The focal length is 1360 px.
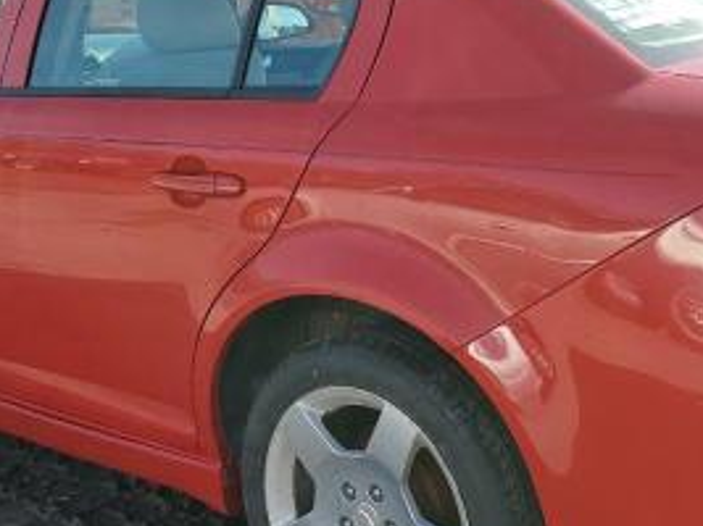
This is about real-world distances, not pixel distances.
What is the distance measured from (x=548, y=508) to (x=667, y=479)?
25cm

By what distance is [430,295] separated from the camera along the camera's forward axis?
2.48 metres

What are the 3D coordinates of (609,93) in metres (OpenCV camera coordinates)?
(0.45, -0.30, 2.36)

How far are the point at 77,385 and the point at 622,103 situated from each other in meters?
1.60

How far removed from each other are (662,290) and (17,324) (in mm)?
1787

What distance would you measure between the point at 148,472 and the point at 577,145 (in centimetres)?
142

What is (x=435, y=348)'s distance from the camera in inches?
102

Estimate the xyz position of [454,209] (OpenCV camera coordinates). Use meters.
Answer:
(0.19, -0.10, 2.45)

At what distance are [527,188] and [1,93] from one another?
63.4 inches

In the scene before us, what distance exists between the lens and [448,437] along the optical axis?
2.54 m

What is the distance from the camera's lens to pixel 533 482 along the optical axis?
2.47 m

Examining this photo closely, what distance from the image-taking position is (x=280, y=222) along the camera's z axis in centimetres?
273

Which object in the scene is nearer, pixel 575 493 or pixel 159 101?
pixel 575 493

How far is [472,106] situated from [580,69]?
213mm

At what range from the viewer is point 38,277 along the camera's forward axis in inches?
129

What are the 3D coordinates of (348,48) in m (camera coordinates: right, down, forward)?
(0.00, -0.43, 2.74)

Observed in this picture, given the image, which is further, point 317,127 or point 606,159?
point 317,127

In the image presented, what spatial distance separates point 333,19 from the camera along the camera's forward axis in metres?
2.80

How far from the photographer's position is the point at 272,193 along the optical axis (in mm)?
2733

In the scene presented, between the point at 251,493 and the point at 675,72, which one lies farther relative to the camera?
the point at 251,493

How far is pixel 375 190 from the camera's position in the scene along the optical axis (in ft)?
8.43
